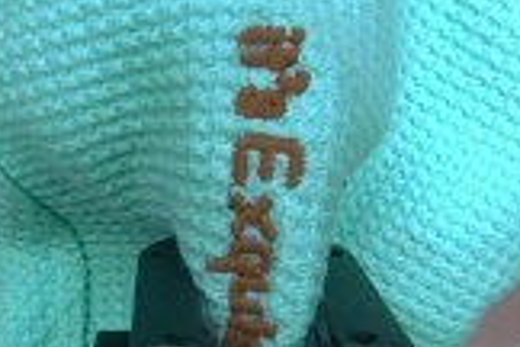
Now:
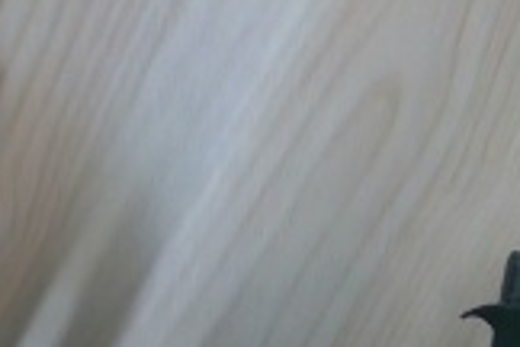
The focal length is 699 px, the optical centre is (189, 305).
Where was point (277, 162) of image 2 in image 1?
out of view
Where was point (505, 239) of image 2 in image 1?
out of view
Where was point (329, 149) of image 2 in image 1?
out of view
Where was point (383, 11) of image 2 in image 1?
out of view
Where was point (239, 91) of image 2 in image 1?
out of view
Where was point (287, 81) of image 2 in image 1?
out of view
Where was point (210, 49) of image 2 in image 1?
out of view
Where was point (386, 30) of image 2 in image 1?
out of view
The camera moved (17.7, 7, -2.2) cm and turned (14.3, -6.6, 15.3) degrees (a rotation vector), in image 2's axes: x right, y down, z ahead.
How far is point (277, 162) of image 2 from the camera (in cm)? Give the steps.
In image 1: out of view, so can't triangulate
Depth ≈ 13.9 cm
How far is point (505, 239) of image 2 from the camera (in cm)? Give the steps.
In image 1: out of view, so can't triangulate
Depth ≈ 12.5 cm
